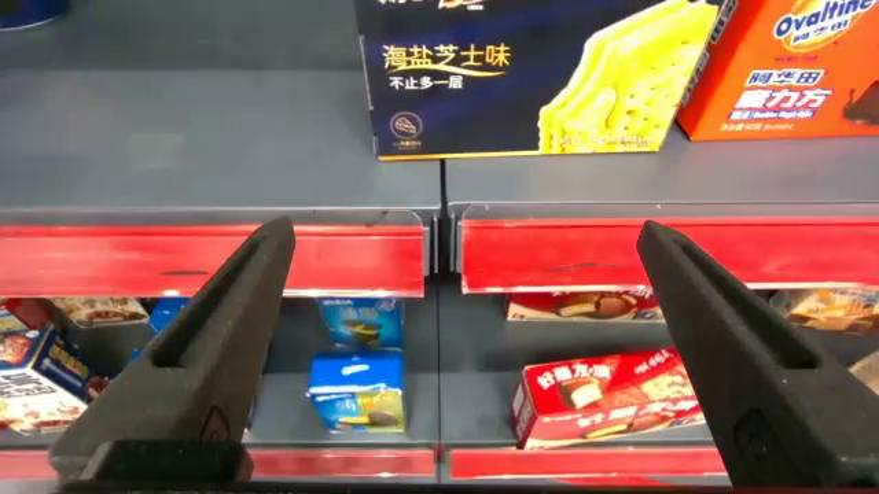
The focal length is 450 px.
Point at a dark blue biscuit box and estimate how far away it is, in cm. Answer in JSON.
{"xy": [355, 384], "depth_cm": 46.8}
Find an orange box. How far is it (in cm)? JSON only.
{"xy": [786, 76], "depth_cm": 23.4}
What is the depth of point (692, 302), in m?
0.098
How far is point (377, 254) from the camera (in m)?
0.237
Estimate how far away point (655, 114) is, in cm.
23.8
